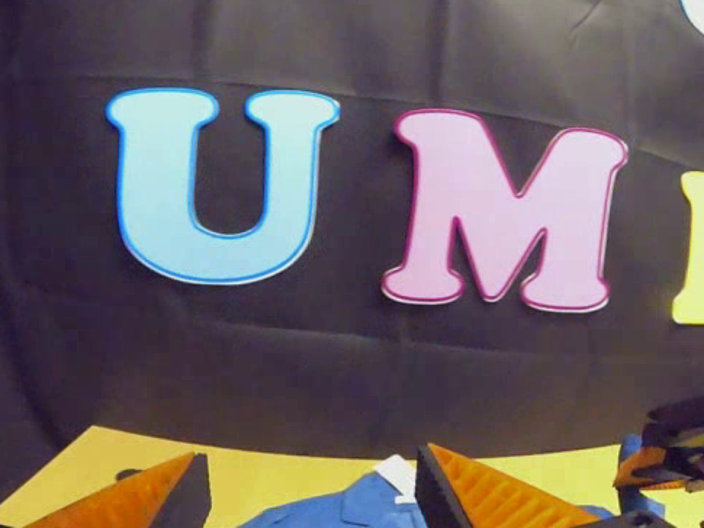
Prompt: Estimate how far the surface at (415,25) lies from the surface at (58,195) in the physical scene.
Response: Roughly 627 mm in a straight line.

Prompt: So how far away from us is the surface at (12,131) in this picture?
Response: Estimated at 571 mm.

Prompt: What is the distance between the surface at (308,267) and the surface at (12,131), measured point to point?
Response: I'd say 549 mm.

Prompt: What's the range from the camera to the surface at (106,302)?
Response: I'd estimate 647 mm.

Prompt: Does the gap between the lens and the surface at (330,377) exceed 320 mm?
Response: Yep

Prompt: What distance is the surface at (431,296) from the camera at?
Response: 700 mm from the camera.

